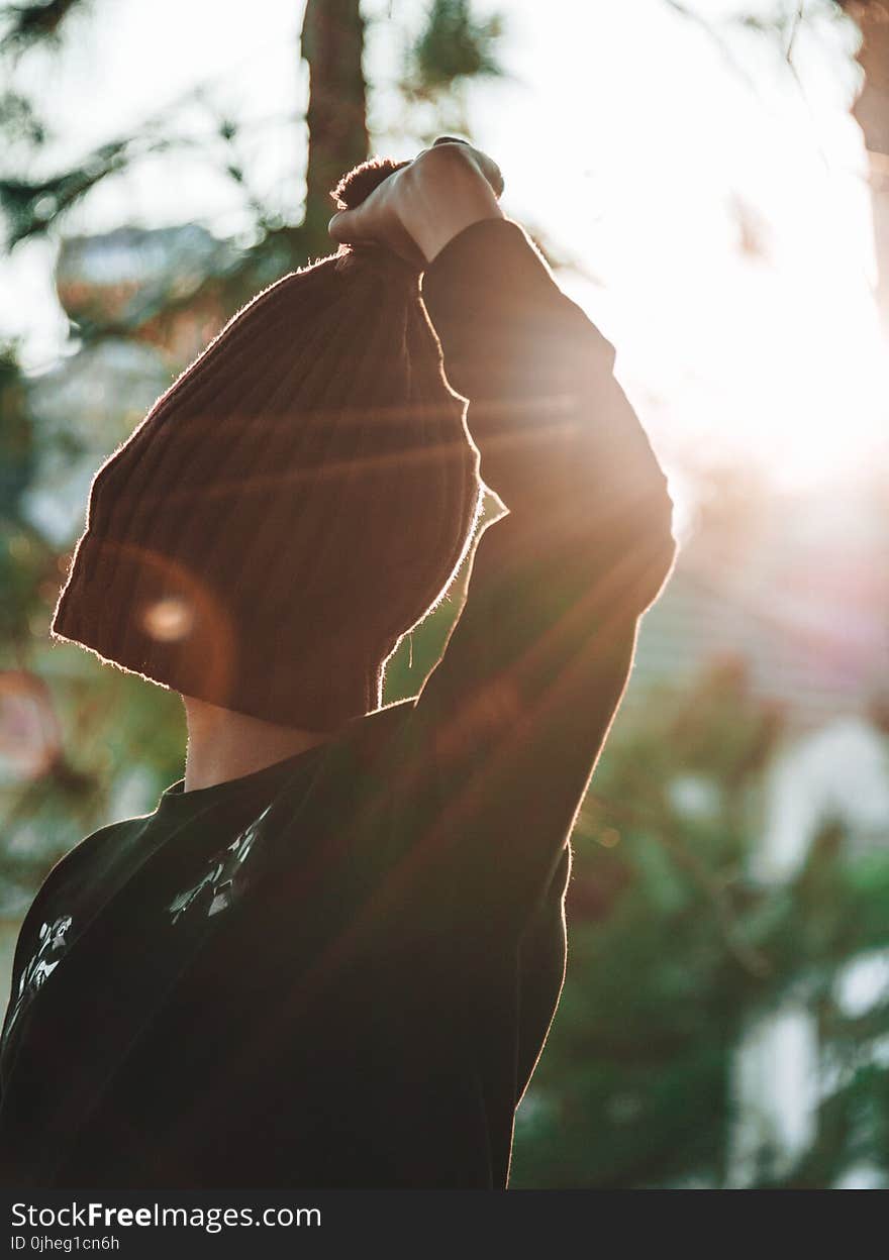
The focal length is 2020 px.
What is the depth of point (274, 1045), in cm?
103.5
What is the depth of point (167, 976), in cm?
108.1
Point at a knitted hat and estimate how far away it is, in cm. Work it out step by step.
Location: (284, 499)
Edge pixels: (183, 691), (395, 167)
Size in the image = sqrt((395 - 183)^2 + (691 - 167)^2) = 565 px
Physical size ≈ 32.0 cm
Distance from the camera = focal length * physical size / size in the image = 2020 * 32.0 / 565 = 114.4 cm
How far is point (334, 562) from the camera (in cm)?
111.8
